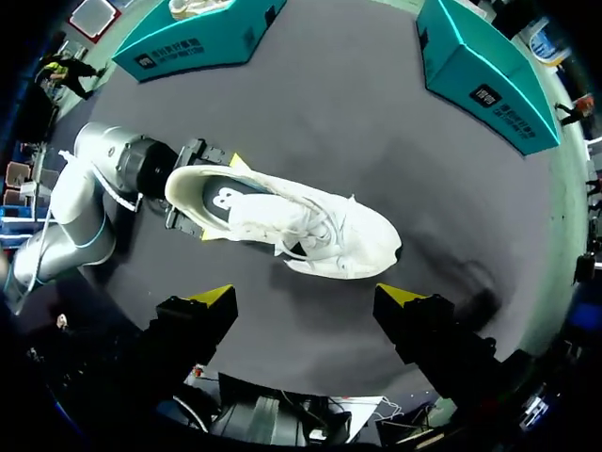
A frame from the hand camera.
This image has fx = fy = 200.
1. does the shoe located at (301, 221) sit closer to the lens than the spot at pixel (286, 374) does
yes
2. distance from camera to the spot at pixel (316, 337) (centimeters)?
~27.7 centimeters
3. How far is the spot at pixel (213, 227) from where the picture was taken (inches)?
~8.4 inches
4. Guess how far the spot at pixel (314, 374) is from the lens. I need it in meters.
~0.275 meters
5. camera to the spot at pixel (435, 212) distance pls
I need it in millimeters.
~273 millimeters
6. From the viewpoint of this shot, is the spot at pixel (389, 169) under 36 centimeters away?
yes
